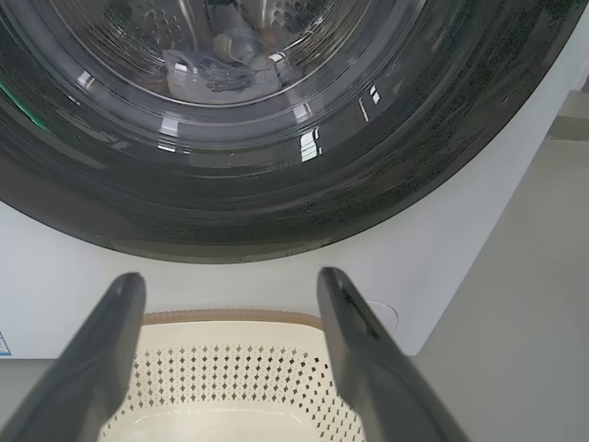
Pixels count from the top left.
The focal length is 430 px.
pixel (237, 297) z-depth = 45.6 cm
measured depth of pixel (462, 77) = 30.5 cm
sensor-to-pixel (373, 187) distance = 35.0 cm
camera distance pixel (481, 406) minus pixel (451, 133) = 23.4 cm
camera-to-pixel (221, 350) distance = 45.8 cm
lens-to-pixel (430, 117) distance = 32.2 cm
